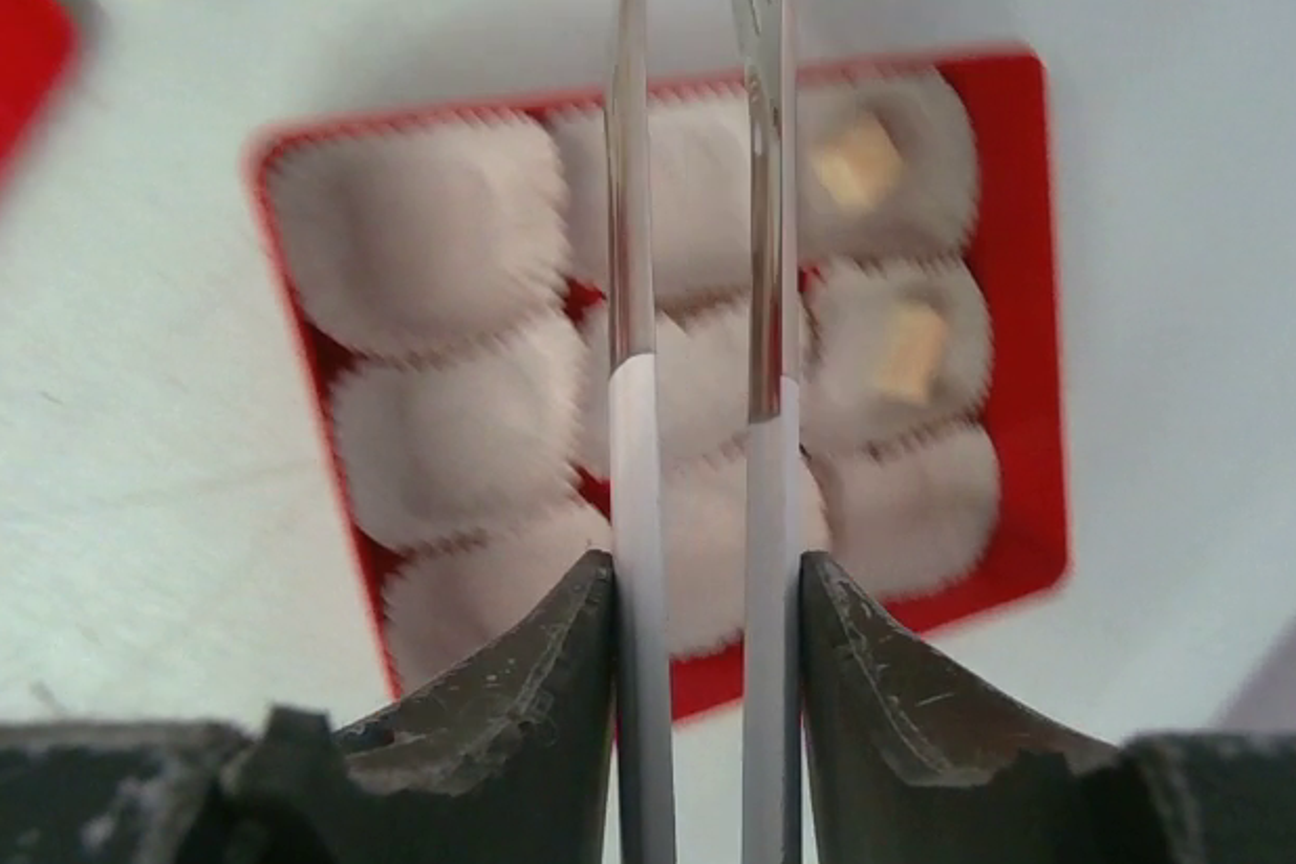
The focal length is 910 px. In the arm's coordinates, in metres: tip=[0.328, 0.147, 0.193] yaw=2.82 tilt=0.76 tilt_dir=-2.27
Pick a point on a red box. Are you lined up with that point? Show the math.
Red box: at (995, 80)
Where the gripper would land if lowered straight down: (706, 568)
Gap right in the picture ≈ 0.157 m
Gap up in the picture ≈ 0.117 m
Picture right, in the arm's axes = (cos(yaw), sin(yaw)) = (cos(2.82), sin(2.82)) = (-0.949, 0.316)
Picture up, in the arm's axes = (-sin(yaw), cos(yaw)) = (-0.316, -0.949)
Move = gap right × picture right + gap up × picture up = 0.157 × (-0.949, 0.316) + 0.117 × (-0.316, -0.949) = (-0.186, -0.061) m
Target = tip + move = (0.328, 0.147) + (-0.186, -0.061) = (0.142, 0.086) m
Distance to move = √((-0.186)² + (-0.061)²) = 0.196 m
Lined up (within 0.02 m)? 0.196 ≥ 0.02, so no
